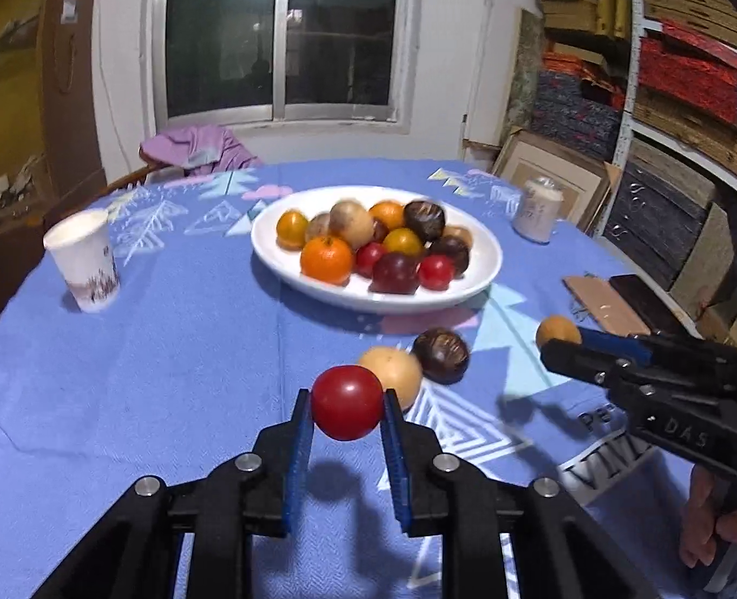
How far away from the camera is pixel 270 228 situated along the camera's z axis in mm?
342

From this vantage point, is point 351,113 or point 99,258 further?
point 351,113

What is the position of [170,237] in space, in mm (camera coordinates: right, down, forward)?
(-250, -82, 366)

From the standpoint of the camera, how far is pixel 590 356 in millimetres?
133

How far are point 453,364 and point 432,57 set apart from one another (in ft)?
5.036

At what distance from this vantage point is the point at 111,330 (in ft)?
0.750

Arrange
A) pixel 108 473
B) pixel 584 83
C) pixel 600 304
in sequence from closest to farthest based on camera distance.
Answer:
pixel 108 473, pixel 600 304, pixel 584 83

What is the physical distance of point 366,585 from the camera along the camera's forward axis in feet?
0.383

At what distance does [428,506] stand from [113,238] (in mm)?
489

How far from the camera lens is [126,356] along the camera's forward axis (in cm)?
20.9

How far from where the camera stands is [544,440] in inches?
7.59

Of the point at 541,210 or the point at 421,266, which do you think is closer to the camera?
the point at 421,266

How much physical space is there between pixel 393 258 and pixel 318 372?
0.109m

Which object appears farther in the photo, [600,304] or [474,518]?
[600,304]

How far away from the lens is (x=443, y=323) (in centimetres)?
28.2

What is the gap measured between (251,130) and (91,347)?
129.4 centimetres

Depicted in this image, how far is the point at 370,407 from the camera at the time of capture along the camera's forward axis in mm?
107

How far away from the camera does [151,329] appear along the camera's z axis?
0.238 metres

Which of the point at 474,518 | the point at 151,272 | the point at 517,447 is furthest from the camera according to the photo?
the point at 151,272

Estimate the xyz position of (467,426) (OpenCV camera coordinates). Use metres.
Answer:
(0.066, 0.082, 0.202)

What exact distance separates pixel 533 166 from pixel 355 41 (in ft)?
3.253

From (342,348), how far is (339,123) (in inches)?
53.74

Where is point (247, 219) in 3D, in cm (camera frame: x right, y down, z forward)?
(-15.7, -10.6, 40.9)
